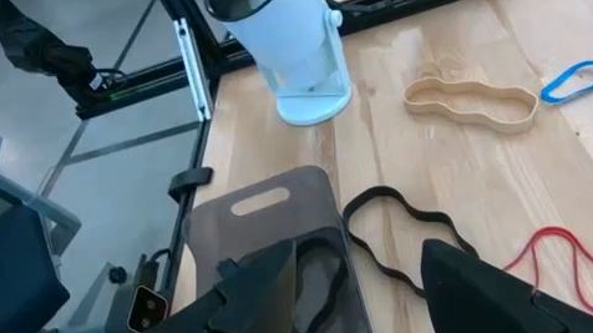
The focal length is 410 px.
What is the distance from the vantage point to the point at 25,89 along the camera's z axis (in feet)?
10.810

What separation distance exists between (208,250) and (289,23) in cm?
23.7

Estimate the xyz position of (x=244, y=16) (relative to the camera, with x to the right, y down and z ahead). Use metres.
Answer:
(-0.048, -0.141, 0.393)

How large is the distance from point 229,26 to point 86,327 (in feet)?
4.535

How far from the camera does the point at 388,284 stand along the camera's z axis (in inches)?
13.33

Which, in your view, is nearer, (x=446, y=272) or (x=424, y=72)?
(x=446, y=272)

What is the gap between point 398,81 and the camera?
51.2 cm

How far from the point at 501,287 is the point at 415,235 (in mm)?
299

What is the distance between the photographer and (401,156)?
1.405 feet

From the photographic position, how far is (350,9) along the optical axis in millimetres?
610

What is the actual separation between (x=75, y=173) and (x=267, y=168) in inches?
81.07

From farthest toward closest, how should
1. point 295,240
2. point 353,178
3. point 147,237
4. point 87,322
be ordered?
point 147,237, point 87,322, point 353,178, point 295,240

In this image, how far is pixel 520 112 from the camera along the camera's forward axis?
16.17 inches

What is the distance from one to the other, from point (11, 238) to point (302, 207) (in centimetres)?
103.4

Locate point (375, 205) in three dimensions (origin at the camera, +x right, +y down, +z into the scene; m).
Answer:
(0.079, 0.039, 0.398)

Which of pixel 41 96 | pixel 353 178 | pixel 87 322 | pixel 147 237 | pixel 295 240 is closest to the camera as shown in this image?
pixel 295 240

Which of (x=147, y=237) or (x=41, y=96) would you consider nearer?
(x=147, y=237)

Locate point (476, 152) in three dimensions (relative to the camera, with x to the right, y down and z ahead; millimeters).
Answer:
(181, -14, 396)

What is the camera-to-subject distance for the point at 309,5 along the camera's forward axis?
1.372 ft

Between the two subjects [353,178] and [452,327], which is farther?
[353,178]

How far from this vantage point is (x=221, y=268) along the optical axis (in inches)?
14.90

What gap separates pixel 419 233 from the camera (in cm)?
36.0

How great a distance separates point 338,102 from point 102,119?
7.728 ft
